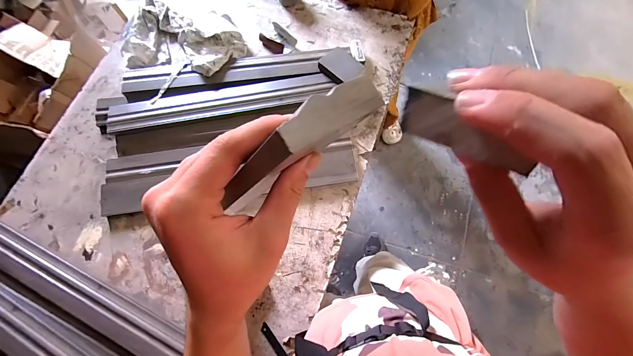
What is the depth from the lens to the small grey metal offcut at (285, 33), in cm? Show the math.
Edge pixels: (271, 22), (296, 44)
Actual size across the view ≈ 9.1 cm
Size in pixels = √((296 - 271)² + (44 - 22)²) = 33 px
Focal length ≈ 280 px
Distance = focal length · actual size / size in pixels = 280 · 9.1 / 33 = 77.2 cm
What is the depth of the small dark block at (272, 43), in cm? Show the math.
Edge pixels: (258, 38), (283, 50)
Actual size across the view ≈ 7.6 cm
Size in pixels = √((283 - 258)² + (50 - 38)²) = 28 px
Distance = focal length · actual size / size in pixels = 280 · 7.6 / 28 = 76.0 cm
